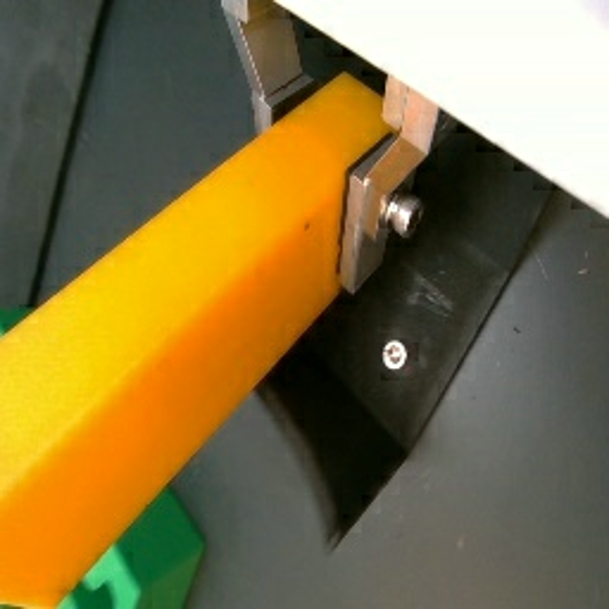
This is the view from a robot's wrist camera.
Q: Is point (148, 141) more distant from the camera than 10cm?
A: Yes
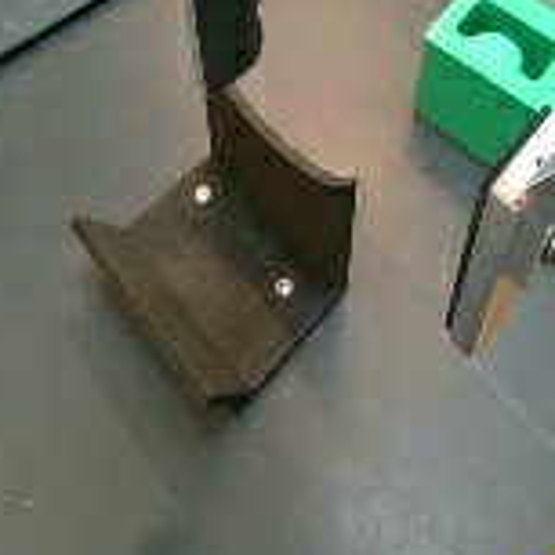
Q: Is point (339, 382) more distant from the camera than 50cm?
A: No
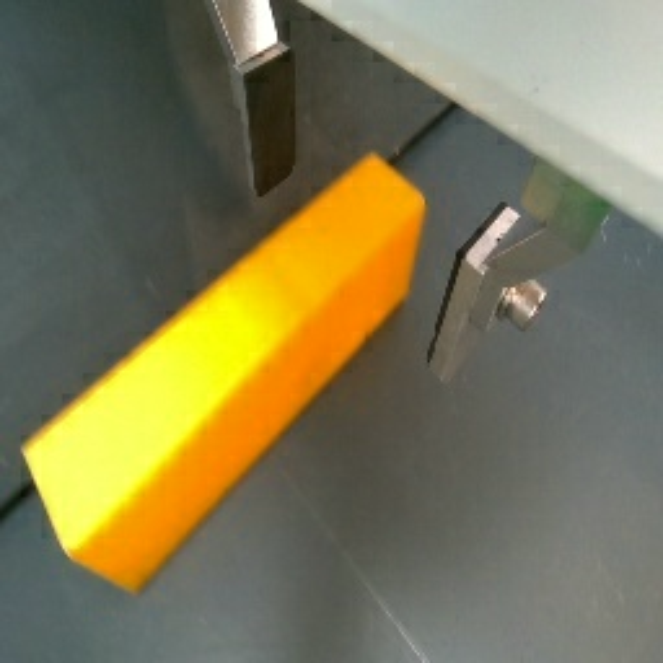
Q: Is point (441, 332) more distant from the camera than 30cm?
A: No
